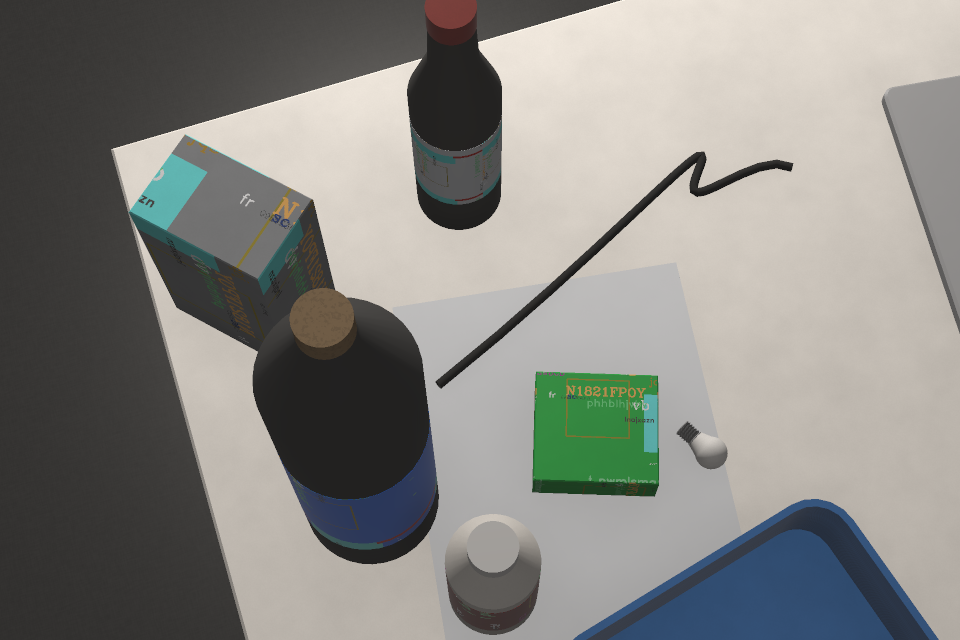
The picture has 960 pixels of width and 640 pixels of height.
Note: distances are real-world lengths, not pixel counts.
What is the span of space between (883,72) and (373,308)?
518mm

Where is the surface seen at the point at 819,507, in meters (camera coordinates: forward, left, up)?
(0.919, -0.208, -0.115)

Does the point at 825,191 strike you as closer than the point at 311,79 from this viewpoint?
Yes

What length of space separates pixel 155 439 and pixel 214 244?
3.705ft

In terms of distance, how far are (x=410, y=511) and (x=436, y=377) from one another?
145mm

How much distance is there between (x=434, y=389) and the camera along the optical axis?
101.1 cm

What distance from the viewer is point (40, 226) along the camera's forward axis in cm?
208.7

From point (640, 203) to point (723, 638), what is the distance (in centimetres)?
30.7

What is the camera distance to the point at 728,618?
948 mm

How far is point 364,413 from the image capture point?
0.74m

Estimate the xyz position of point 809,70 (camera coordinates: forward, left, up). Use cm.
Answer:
(110.5, -24.3, 18.4)

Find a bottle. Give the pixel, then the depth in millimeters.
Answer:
(493, 573), 848 millimeters

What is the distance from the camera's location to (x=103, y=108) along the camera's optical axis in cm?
215.8

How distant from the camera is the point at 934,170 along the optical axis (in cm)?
105.9

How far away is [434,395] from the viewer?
1.01 meters

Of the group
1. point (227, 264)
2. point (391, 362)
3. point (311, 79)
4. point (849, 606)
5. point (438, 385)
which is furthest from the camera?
point (311, 79)

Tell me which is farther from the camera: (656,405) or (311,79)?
(311,79)

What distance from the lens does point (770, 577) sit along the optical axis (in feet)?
3.14
